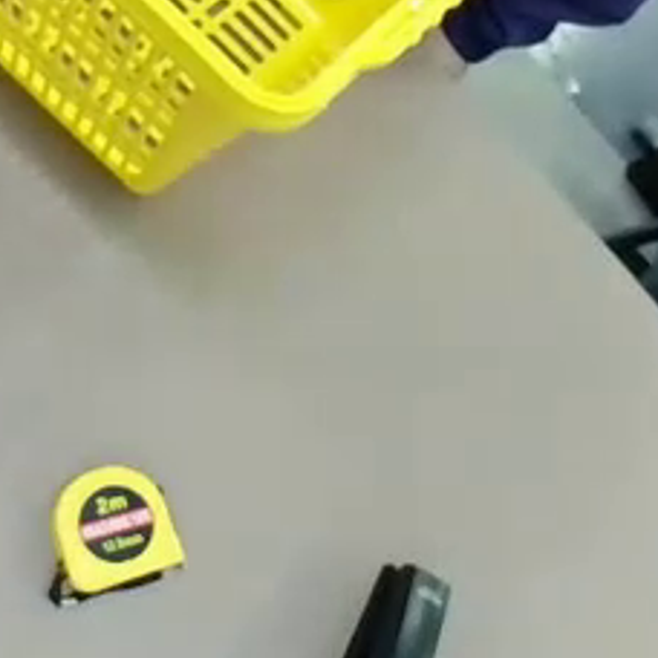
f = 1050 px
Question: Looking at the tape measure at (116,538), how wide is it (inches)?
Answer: Maybe 2.3 inches.

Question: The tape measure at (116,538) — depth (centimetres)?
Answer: The camera is 51.4 centimetres from the tape measure at (116,538).

